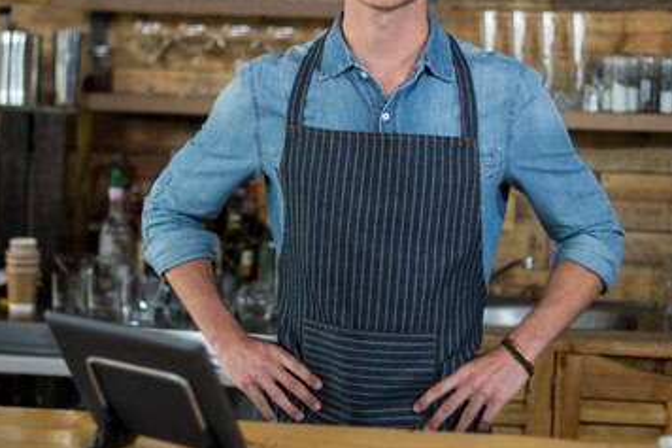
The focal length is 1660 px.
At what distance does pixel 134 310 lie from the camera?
4449mm

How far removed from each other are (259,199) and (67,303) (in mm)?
672

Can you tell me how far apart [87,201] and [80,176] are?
0.38 ft

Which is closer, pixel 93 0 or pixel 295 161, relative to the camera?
pixel 295 161

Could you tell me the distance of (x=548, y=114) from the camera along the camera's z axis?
297 centimetres

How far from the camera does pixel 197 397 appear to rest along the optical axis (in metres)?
2.16

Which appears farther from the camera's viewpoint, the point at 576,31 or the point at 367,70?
the point at 576,31

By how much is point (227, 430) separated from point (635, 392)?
2.22 meters

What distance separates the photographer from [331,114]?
3.01m

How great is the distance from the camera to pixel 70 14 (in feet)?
16.5

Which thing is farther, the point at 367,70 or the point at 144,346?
the point at 367,70

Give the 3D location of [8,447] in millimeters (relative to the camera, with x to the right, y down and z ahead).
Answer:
(-465, 316, 2363)

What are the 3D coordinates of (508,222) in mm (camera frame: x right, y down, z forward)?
(508, -6, 4902)

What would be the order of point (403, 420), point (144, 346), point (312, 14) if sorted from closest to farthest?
1. point (144, 346)
2. point (403, 420)
3. point (312, 14)

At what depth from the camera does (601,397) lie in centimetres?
423

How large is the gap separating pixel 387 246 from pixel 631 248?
212 centimetres

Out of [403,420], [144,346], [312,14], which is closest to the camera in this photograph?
[144,346]

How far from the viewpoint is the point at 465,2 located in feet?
16.1

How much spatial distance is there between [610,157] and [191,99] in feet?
4.07

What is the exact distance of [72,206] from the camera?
4.73 m

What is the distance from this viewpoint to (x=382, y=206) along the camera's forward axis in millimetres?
2944

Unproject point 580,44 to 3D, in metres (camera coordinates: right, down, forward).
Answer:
(0.69, -0.51, 4.70)

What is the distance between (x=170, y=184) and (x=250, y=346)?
0.40m
